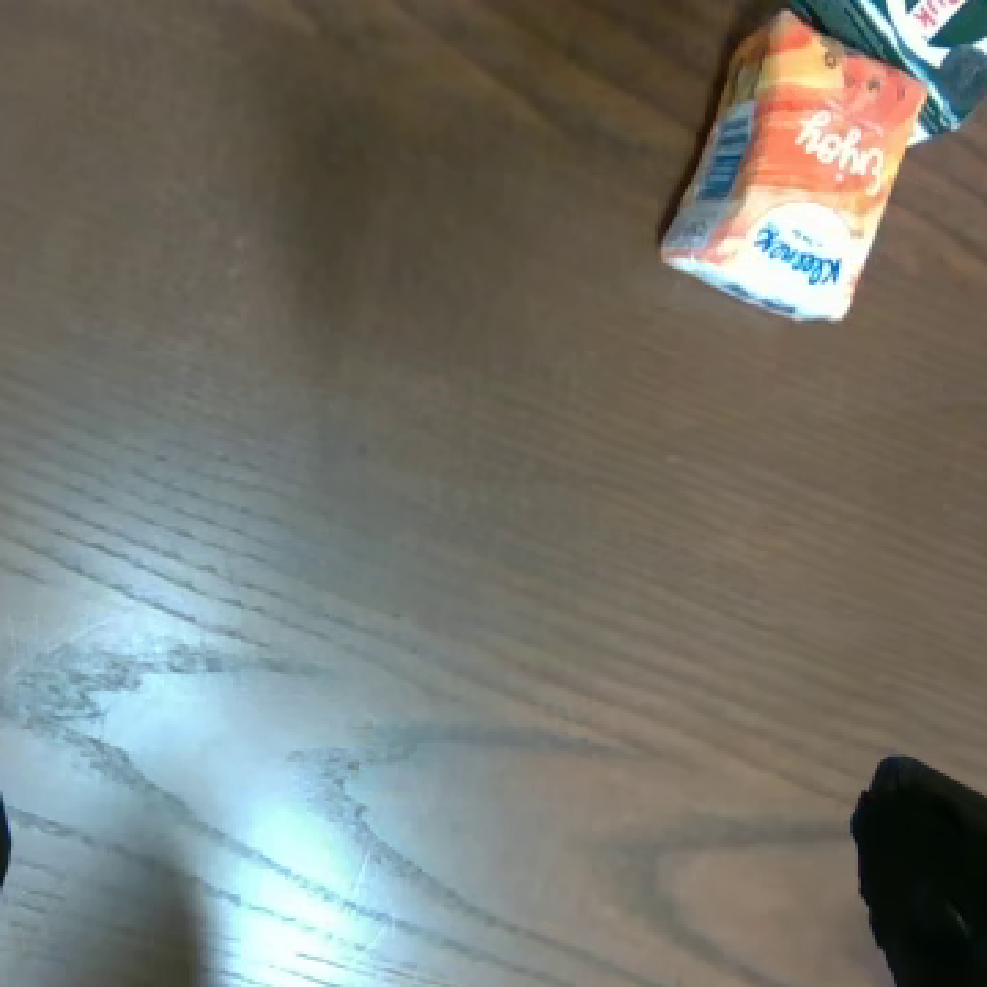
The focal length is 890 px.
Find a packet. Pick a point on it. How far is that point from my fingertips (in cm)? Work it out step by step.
Where the fingertips would meet: at (412, 811), depth ≈ 9.5 cm
Packet: at (774, 231), depth ≈ 25.1 cm
Ahead = object depth − fingertip depth = 25.1 − 9.5 = 15.6 cm
Right of the fingertips ≈ 10.1 cm
Down from the fingertips ≈ -10.8 cm
Distance = √(ahead² + right² + down²) = √(15.6² + 10.1² + (-10.8)²) = 21.5 cm
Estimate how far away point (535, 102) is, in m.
0.269
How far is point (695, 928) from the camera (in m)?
0.317
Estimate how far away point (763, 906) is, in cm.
32.1
